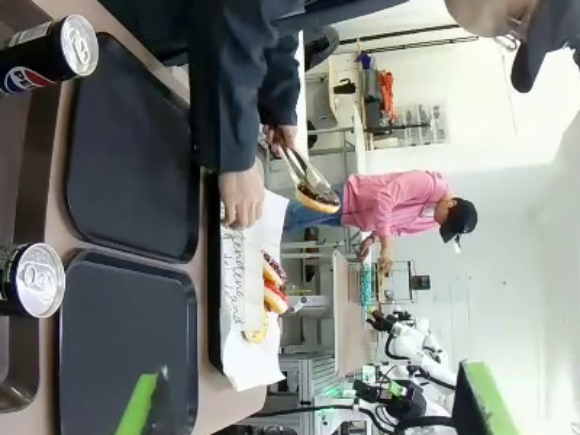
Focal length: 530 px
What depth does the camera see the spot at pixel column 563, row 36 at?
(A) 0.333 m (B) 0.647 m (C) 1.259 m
(B)
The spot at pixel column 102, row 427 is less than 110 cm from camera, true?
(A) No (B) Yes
(B)
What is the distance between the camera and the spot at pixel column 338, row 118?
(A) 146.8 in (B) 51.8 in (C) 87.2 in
(A)
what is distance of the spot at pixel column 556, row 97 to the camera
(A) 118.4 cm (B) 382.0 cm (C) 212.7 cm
(B)
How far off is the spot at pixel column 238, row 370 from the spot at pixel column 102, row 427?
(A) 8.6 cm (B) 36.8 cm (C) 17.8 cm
(B)
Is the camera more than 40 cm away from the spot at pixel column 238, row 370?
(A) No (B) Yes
(B)
